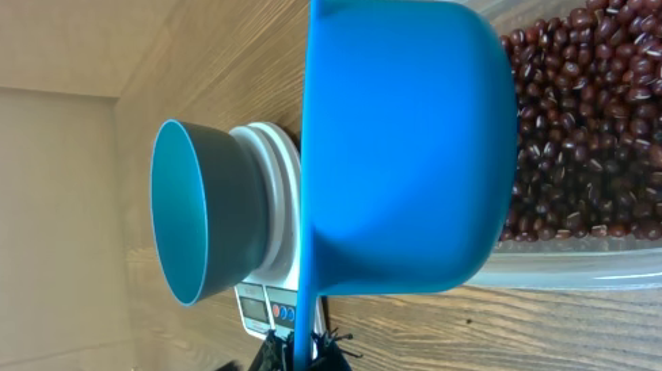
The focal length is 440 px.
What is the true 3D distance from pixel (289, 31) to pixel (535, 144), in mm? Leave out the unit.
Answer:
287
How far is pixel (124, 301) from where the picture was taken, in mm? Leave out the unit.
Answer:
1089
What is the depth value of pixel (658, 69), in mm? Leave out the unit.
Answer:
155
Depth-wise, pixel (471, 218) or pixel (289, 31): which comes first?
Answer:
pixel (471, 218)
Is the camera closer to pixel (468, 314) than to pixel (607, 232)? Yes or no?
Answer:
No
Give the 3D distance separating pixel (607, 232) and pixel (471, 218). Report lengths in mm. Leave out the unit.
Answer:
107
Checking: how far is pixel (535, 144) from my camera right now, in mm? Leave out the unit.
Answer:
192
